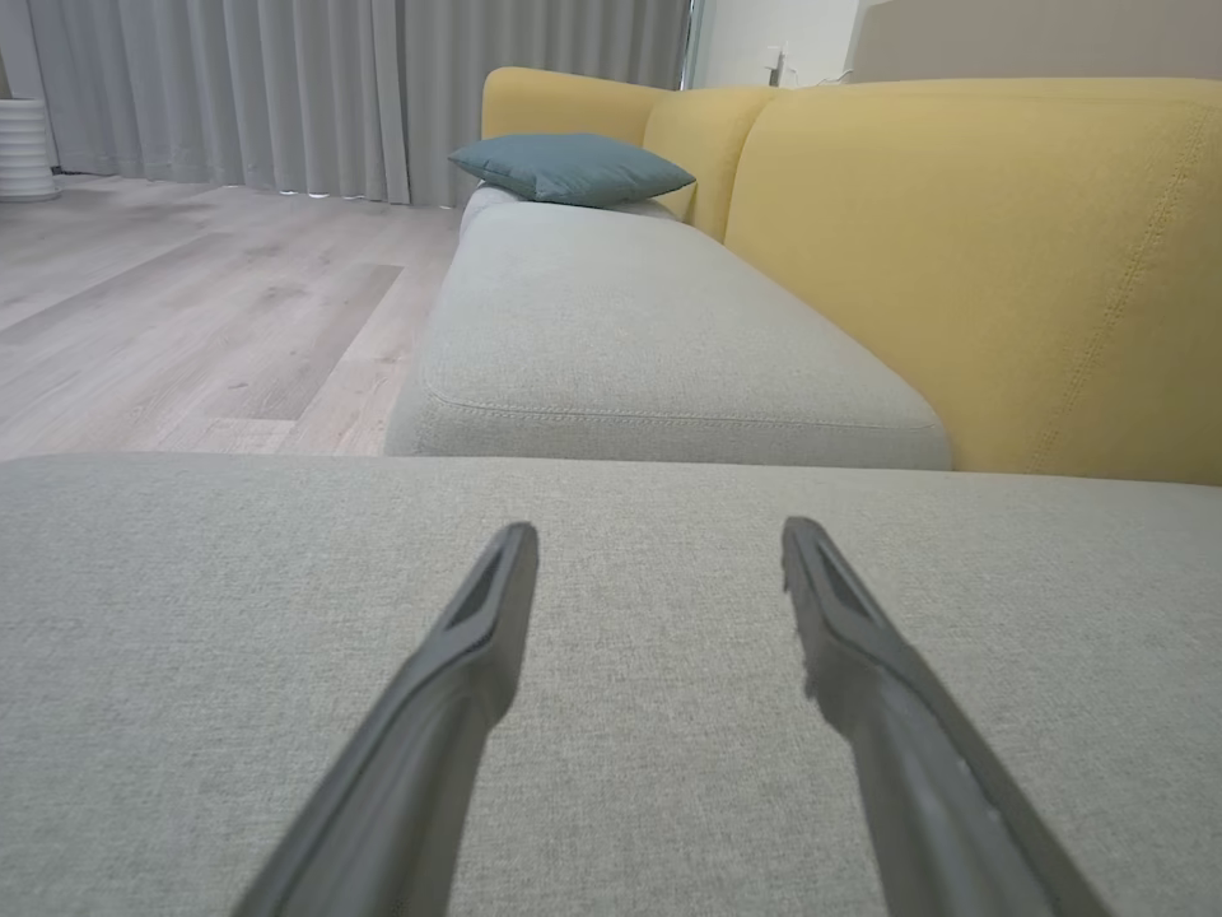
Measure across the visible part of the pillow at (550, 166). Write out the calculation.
Real size ≈ 64.9 cm
Opposite edges: (451, 159), (693, 178)
Size in pixels = √((693 - 451)² + (178 - 159)²) = 243 px
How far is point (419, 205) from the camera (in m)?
3.227
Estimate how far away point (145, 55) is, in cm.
271.8
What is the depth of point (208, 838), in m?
0.163
